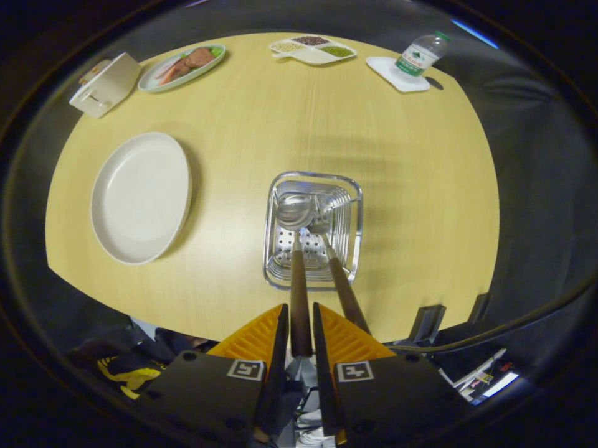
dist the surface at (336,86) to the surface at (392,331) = 48.4 centimeters
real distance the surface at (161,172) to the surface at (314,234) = 24.6 centimeters
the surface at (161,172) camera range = 24.3 centimeters
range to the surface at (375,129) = 27.4 centimeters
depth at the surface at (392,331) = 25.2 centimeters
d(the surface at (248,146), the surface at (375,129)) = 19.6 centimeters
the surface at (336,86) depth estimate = 27.8 centimeters
